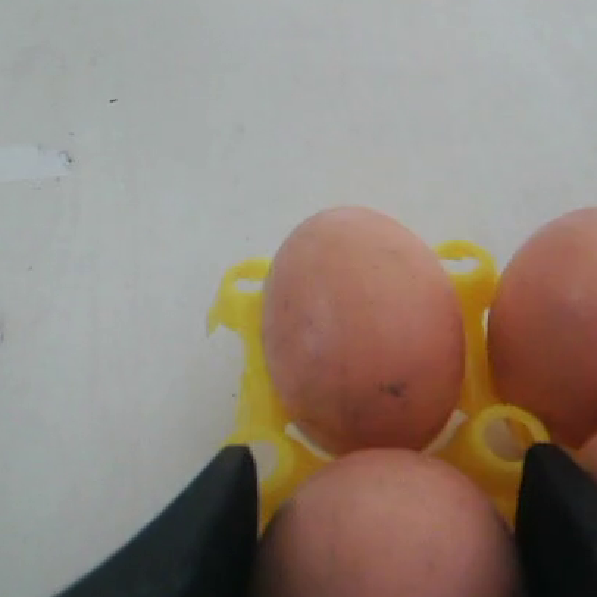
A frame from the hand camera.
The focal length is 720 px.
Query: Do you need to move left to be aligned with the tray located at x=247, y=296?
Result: yep
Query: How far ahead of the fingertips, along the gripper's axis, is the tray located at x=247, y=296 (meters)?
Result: Around 0.060m forward.
